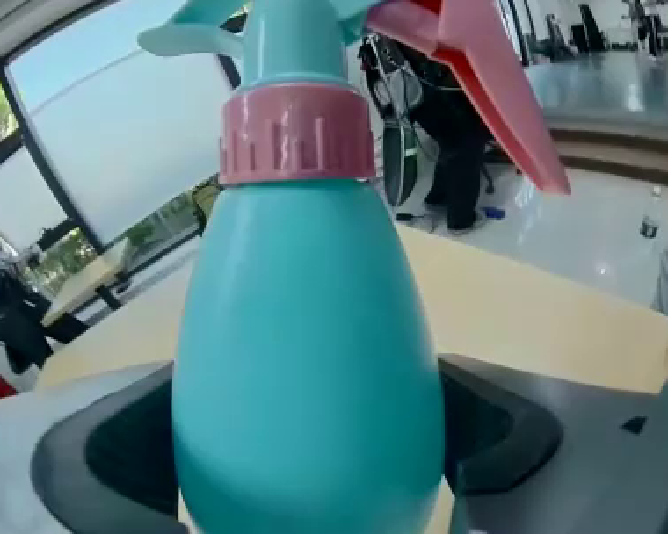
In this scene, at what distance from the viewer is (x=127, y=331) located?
1.779 feet

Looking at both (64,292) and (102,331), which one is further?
(64,292)

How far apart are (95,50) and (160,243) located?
5.762ft

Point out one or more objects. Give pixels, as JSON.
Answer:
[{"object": "pink-red trigger", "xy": [482, 79]}, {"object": "ribbed pink collar", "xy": [294, 132]}]

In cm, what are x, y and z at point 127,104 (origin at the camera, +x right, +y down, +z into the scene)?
(-162.2, -125.8, 148.4)

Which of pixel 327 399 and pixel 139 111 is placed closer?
pixel 327 399

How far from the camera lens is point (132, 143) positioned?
1629mm

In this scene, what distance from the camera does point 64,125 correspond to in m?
1.261

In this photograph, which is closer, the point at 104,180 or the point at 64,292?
the point at 64,292

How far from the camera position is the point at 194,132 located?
186.5 centimetres

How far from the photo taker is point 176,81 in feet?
5.292

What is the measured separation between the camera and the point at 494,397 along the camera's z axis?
0.268 feet

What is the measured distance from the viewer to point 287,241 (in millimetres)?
67

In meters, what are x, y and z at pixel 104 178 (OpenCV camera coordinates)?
(-1.847, -0.675, 1.607)

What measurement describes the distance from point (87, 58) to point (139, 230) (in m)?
1.530

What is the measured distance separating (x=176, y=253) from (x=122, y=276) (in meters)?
0.530

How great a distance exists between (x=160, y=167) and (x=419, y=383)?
243.3 centimetres

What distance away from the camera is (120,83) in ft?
4.533
